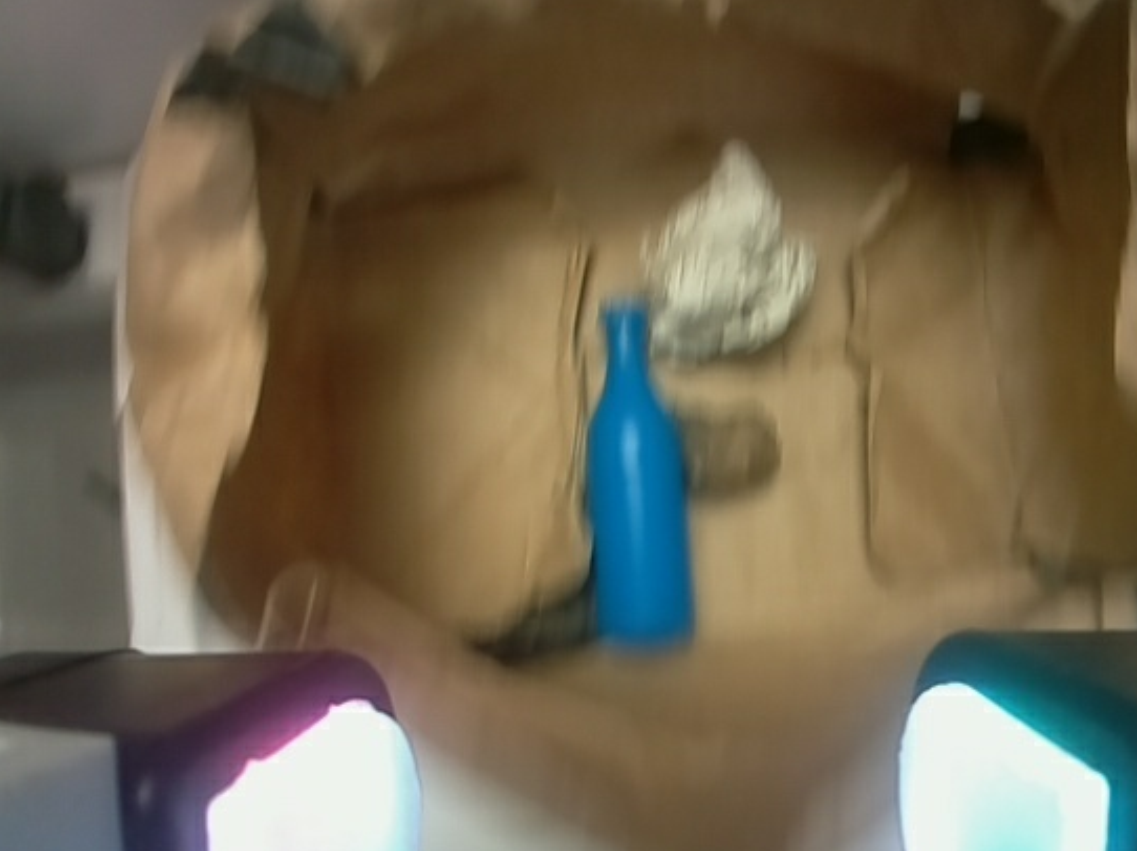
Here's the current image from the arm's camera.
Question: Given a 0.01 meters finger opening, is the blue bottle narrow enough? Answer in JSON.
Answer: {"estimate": false}

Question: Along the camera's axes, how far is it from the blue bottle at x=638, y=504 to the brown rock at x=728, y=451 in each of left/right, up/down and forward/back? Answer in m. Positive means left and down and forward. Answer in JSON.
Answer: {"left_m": -0.029, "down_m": -0.016, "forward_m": 0.003}

